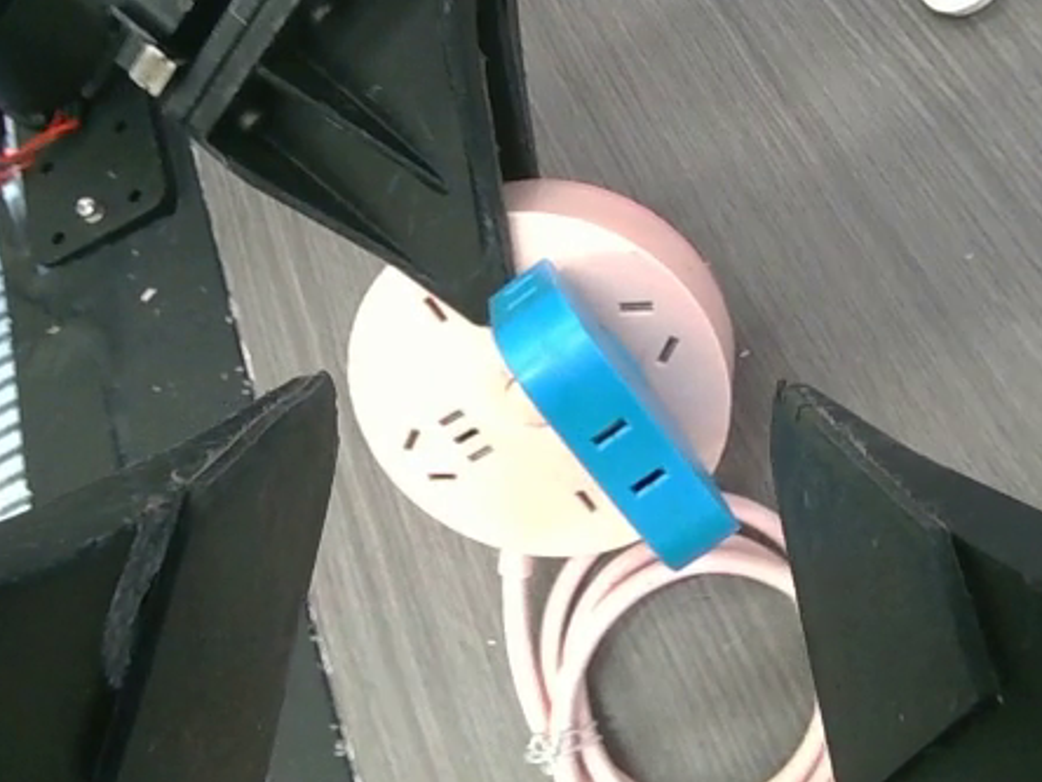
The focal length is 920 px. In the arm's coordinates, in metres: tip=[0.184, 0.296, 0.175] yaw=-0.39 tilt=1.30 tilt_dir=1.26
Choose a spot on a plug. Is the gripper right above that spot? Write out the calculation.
Plug: pixel (609, 423)
Where the gripper would land: (589, 444)
Gap right in the image ~ 0.004 m
Gap up in the image ~ 0.004 m
Image right, in the arm's axes = (cos(yaw), sin(yaw)) = (cos(-0.39), sin(-0.39)) = (0.925, -0.380)
Image up, in the arm's axes = (-sin(yaw), cos(yaw)) = (0.380, 0.925)
Move = gap right * image right + gap up * image up = 0.004 * (0.925, -0.380) + 0.004 * (0.380, 0.925) = (0.005, 0.002) m
New position = tip + move = (0.184, 0.296) + (0.005, 0.002) = (0.189, 0.298) m
Distance to move = sqrt(0.005**2 + 0.002**2) = 0.005 m
Lined up (within 0.02 m)? 0.005 < 0.02, so yes
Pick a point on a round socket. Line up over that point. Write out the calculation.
Round socket: pixel (409, 388)
Where the gripper would land: (589, 444)
Gap right in the image ~ -0.060 m
Gap up in the image ~ 0.030 m
Image right, in the arm's axes = (cos(yaw), sin(yaw)) = (cos(-0.39), sin(-0.39)) = (0.925, -0.380)
Image up, in the arm's axes = (-sin(yaw), cos(yaw)) = (0.380, 0.925)
Move = gap right * image right + gap up * image up = -0.060 * (0.925, -0.380) + 0.030 * (0.380, 0.925) = (-0.044, 0.051) m
New position = tip + move = (0.184, 0.296) + (-0.044, 0.051) = (0.140, 0.347) m
Distance to move = sqrt((-0.044)**2 + 0.051**2) = 0.067 m
Lined up before moving (within 0.02 m)? 0.067 >= 0.02, so no
